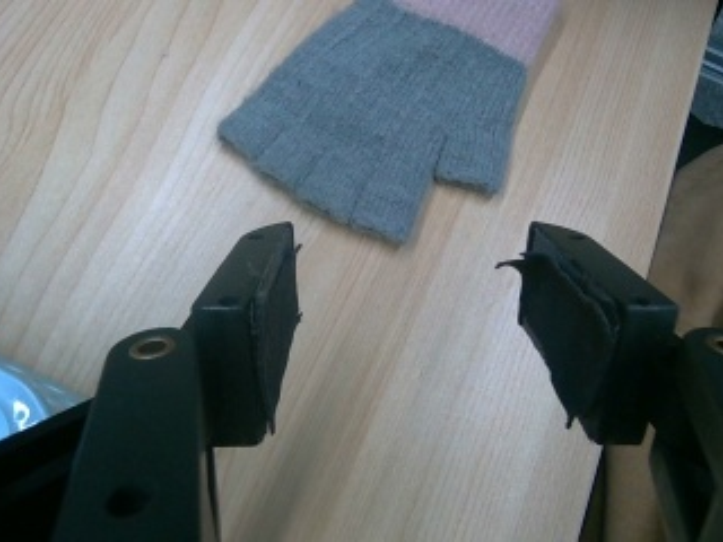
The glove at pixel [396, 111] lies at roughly 22 centimeters from the camera.
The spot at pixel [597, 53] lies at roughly 24 centimeters from the camera.
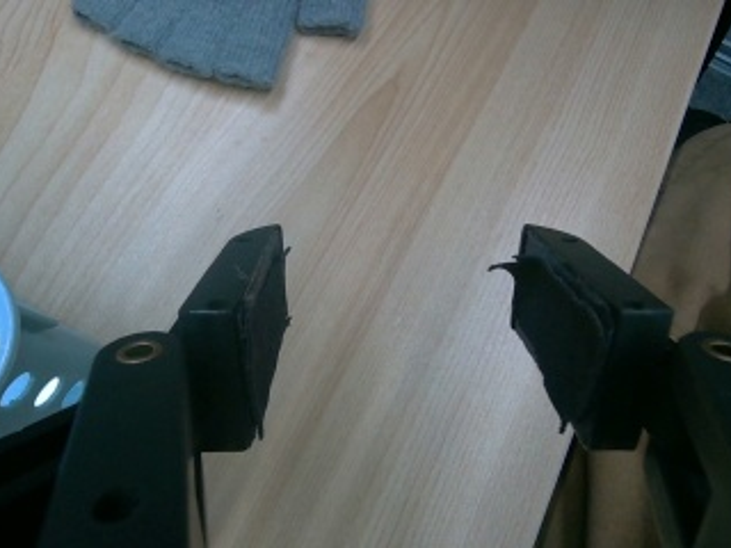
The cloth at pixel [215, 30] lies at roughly 21 centimeters from the camera.
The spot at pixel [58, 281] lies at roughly 18 centimeters from the camera.
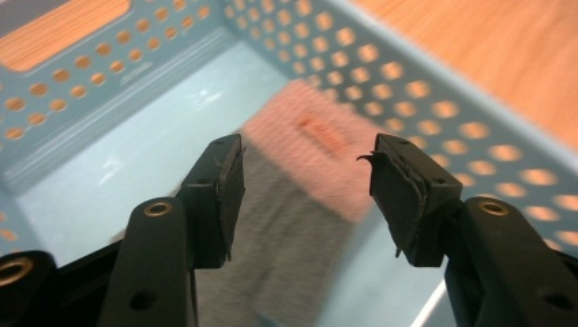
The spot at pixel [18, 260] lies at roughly 6 centimeters from the camera.
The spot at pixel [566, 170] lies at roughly 11 centimeters from the camera.
